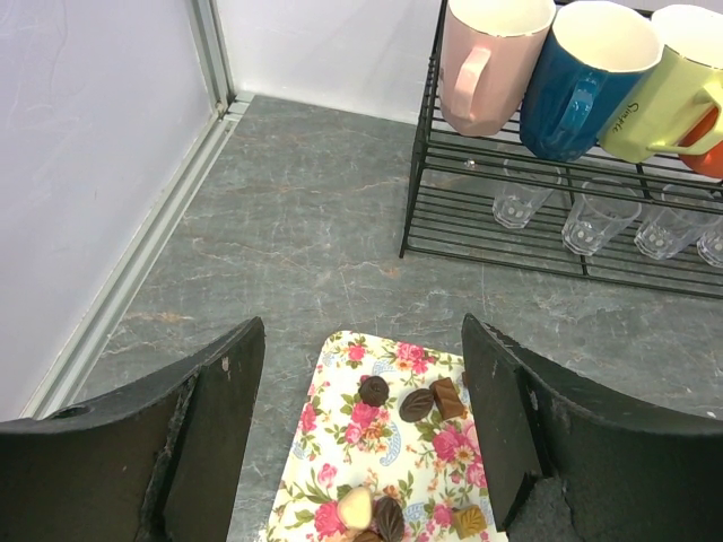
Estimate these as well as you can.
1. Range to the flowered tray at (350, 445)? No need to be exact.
39 centimetres.
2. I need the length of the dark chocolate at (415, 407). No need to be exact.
4 centimetres.
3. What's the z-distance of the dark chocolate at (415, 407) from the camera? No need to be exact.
41 centimetres.
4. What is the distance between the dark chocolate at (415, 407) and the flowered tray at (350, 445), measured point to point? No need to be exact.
7 centimetres.
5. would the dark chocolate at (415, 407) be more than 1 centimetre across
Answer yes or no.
Yes.
